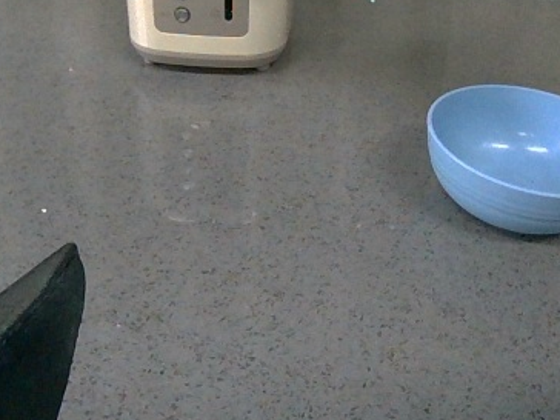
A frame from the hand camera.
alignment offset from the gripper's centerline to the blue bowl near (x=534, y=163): 17.9 centimeters right, 17.0 centimeters down
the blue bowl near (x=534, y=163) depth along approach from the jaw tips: 29.9 centimeters
